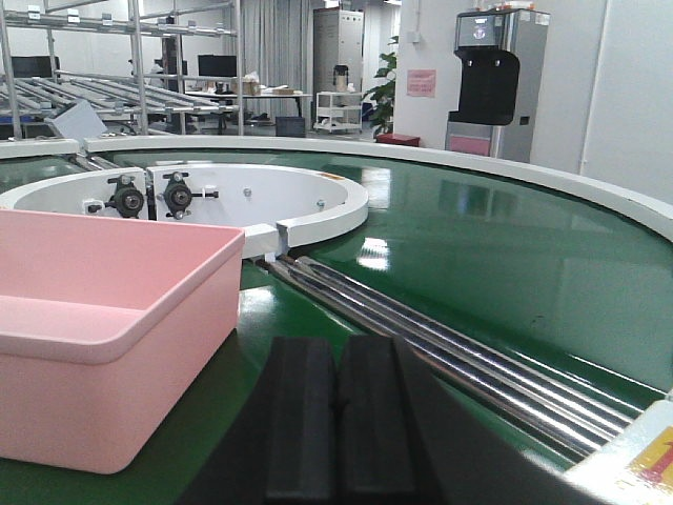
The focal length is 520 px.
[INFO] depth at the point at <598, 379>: 46 cm
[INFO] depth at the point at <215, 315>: 46 cm
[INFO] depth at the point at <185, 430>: 38 cm
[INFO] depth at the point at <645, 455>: 32 cm
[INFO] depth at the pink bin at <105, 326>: 53 cm
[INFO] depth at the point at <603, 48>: 282 cm
